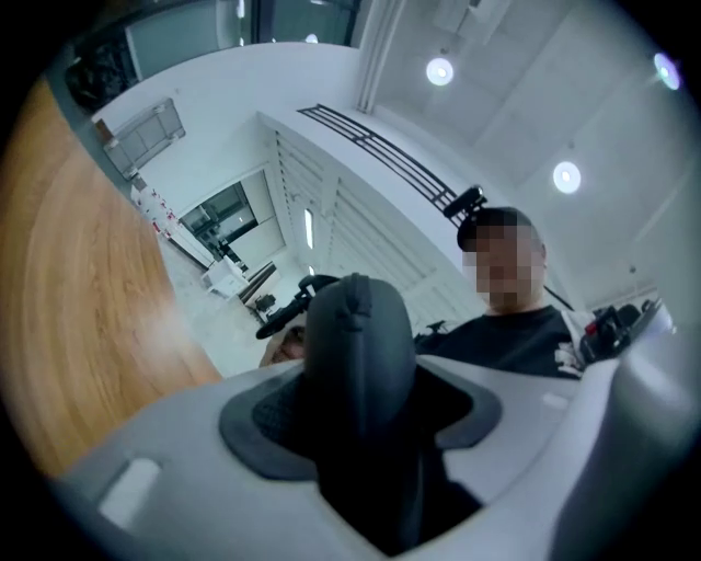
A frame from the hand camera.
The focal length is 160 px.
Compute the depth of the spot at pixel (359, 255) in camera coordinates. About 2.84 meters
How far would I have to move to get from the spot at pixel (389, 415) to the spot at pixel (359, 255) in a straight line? About 2.81 meters
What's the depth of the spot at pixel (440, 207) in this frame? About 1.79 meters
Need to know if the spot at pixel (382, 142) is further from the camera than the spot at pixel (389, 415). Yes
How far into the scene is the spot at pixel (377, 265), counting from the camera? About 2.66 meters
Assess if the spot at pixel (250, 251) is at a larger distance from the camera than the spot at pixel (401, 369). Yes
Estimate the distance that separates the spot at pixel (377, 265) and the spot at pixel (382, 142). About 1.92 meters
